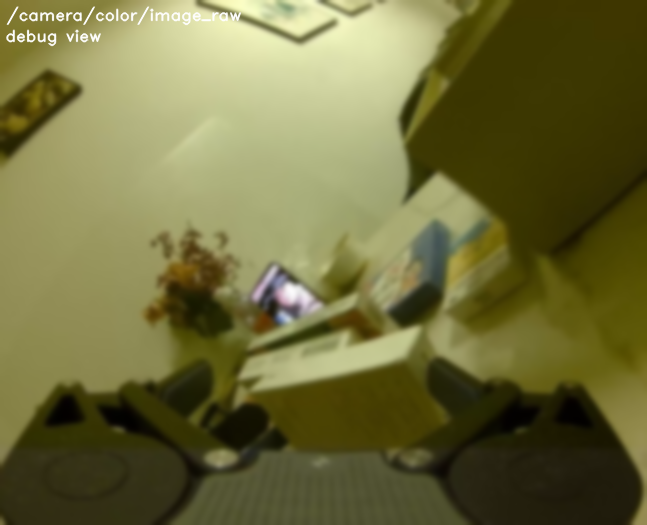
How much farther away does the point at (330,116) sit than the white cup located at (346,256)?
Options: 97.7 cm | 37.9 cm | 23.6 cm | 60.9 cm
60.9 cm
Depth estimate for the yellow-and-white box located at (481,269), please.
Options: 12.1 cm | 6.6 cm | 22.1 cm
22.1 cm
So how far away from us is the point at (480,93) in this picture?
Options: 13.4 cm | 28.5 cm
13.4 cm
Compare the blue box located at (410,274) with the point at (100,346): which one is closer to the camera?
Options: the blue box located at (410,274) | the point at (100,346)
the blue box located at (410,274)
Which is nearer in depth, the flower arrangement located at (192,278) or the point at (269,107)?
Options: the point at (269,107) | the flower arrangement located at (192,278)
the flower arrangement located at (192,278)
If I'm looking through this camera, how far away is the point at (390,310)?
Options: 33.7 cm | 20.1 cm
33.7 cm
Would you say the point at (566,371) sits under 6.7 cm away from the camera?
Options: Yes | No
No
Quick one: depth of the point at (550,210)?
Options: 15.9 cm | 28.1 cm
15.9 cm
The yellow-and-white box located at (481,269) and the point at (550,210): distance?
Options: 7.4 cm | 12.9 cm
7.4 cm
